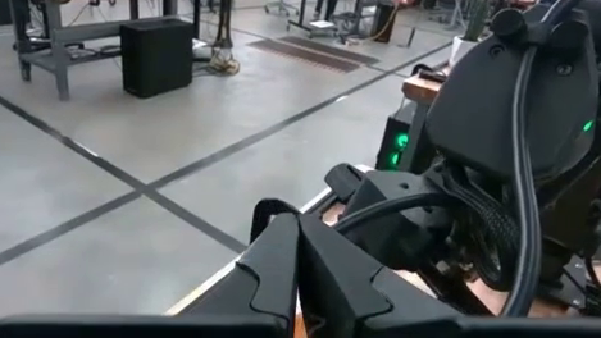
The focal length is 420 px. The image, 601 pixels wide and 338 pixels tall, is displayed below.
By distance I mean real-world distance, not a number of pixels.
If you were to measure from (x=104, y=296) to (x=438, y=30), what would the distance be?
6.046m

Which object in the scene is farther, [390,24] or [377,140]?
[390,24]

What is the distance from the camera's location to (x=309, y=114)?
11.816 ft

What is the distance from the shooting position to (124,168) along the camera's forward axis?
2.508 metres

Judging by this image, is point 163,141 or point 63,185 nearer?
point 63,185

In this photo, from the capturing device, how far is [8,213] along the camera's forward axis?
2.000 m

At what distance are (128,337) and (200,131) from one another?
10.383 ft

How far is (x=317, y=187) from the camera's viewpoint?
2621mm

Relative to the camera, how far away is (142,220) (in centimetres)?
210.6

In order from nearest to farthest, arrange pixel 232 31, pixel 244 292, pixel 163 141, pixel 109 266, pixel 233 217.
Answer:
pixel 244 292
pixel 109 266
pixel 233 217
pixel 163 141
pixel 232 31

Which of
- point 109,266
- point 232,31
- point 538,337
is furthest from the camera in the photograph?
point 232,31

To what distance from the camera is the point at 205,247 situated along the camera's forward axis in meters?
1.999

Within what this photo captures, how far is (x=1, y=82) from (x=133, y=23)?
1.270 m

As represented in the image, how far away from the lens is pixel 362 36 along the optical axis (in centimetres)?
602.3

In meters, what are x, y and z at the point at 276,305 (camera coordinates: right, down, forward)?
(-0.004, 0.020, 0.060)

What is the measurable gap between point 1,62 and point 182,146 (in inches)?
96.13

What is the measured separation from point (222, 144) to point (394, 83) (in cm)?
240.7

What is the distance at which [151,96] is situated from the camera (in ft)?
11.739

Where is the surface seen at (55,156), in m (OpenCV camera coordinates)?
(-1.560, -0.077, 2.509)

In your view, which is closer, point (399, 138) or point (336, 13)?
point (399, 138)

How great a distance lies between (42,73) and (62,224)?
2382 mm

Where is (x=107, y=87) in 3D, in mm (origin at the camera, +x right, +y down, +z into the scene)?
(-1754, -738, 3602)

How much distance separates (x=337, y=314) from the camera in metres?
0.070
